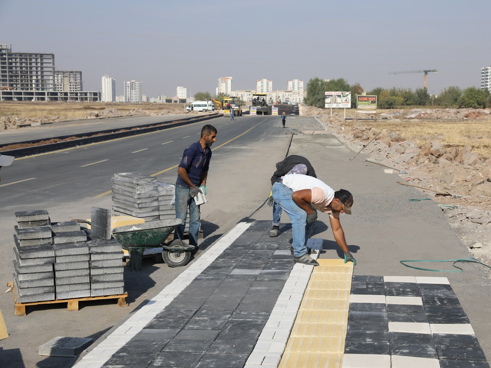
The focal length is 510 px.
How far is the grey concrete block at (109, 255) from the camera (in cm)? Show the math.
Edge pixels: (90, 257), (123, 254)
Physical span: about 40.1 cm
Span in the image = sqrt((123 - 90)^2 + (257 - 254)^2) = 33 px
Distance = focal length * physical span / span in the image = 510 * 40.1 / 33 = 619.7 cm
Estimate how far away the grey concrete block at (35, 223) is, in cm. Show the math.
Edge pixels: (17, 225), (50, 222)
Physical span: about 40.6 cm
Span in the image = sqrt((50 - 17)^2 + (225 - 222)^2) = 33 px
Distance = focal length * physical span / span in the image = 510 * 40.6 / 33 = 627.5 cm
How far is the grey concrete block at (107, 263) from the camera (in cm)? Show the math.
Edge pixels: (89, 264), (122, 262)
Physical span: about 39.5 cm
Span in the image = sqrt((122 - 89)^2 + (264 - 262)^2) = 33 px
Distance = focal length * physical span / span in the image = 510 * 39.5 / 33 = 610.5 cm
